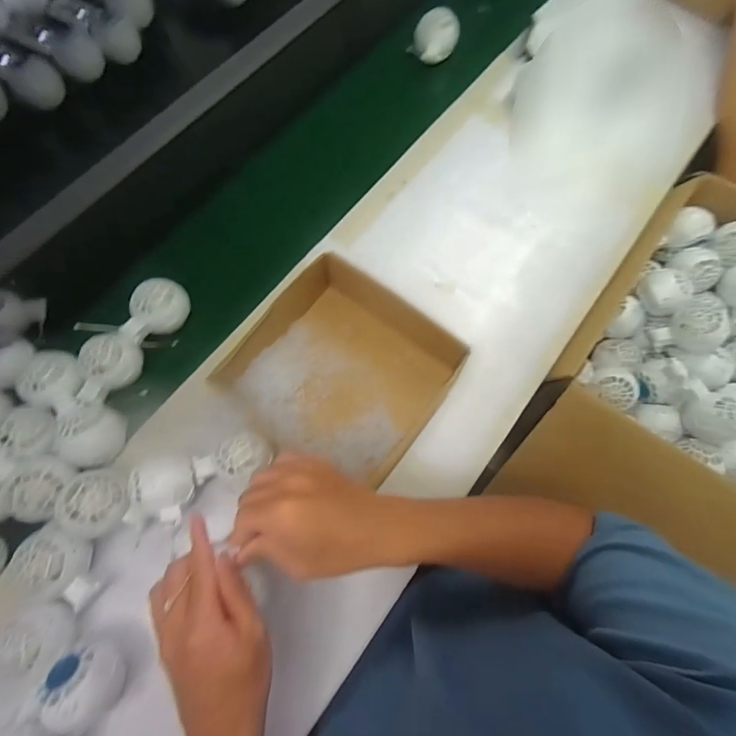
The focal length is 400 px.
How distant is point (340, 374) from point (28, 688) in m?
0.395

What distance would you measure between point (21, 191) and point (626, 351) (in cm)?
94.4

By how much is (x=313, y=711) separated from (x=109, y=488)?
29.1 centimetres

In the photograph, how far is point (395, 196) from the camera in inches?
22.27

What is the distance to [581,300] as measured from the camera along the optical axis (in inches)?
20.69

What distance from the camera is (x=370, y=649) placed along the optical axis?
392mm

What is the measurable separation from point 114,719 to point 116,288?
1.609ft

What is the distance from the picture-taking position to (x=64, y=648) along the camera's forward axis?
367 mm

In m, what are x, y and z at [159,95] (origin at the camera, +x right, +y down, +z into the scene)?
(-0.369, -0.484, 0.707)

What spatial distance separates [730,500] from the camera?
415mm

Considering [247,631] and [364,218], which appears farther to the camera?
[364,218]

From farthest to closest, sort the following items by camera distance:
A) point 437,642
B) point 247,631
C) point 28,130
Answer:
1. point 28,130
2. point 437,642
3. point 247,631

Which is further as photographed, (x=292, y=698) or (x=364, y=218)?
(x=364, y=218)

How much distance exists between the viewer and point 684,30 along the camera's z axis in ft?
2.159

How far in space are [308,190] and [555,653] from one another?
0.744 meters

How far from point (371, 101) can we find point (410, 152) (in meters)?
0.220

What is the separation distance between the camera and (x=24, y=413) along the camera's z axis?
41.7 cm

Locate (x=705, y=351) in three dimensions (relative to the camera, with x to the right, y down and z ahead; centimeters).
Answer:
(44.3, -2.1, 52.3)

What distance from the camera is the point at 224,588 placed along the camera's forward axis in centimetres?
29.7

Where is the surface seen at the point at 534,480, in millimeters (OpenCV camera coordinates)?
(192, 130, 460)

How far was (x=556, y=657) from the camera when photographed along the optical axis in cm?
25.8

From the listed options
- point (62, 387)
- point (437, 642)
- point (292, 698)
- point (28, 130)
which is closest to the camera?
point (437, 642)

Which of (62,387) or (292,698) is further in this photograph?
(62,387)
